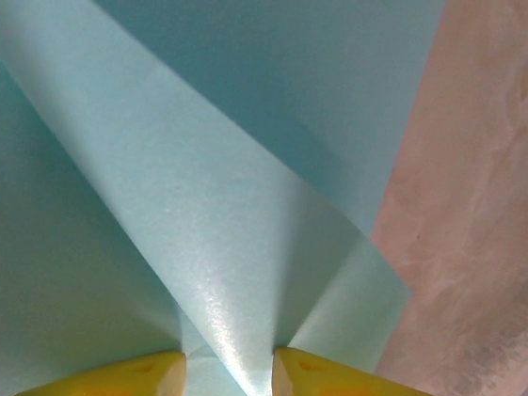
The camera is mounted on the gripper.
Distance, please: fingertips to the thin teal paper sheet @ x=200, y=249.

3.4 cm.

